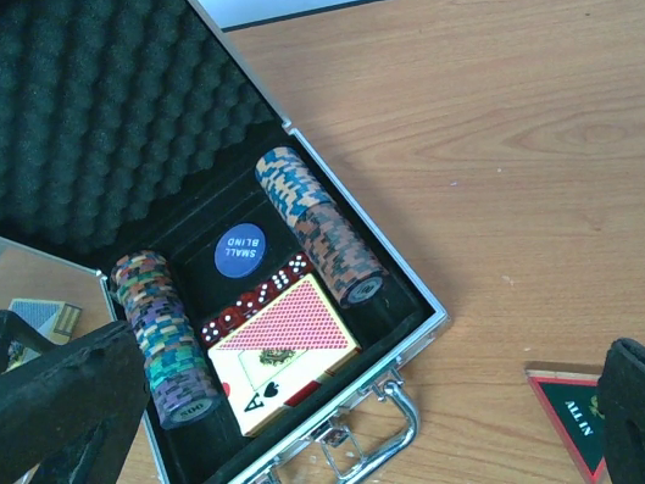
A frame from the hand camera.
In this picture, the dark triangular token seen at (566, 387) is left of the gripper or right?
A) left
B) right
B)
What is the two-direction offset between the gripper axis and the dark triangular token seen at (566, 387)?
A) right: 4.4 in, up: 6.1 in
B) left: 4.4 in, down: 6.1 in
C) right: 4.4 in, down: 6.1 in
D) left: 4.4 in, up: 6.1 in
C)
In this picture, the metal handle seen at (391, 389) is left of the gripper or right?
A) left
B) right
B)
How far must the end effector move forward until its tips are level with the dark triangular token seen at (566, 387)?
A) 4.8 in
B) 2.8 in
A)
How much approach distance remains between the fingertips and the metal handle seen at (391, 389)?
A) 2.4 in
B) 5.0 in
B)
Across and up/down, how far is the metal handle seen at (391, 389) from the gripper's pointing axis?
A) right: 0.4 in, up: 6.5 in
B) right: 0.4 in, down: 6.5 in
B)
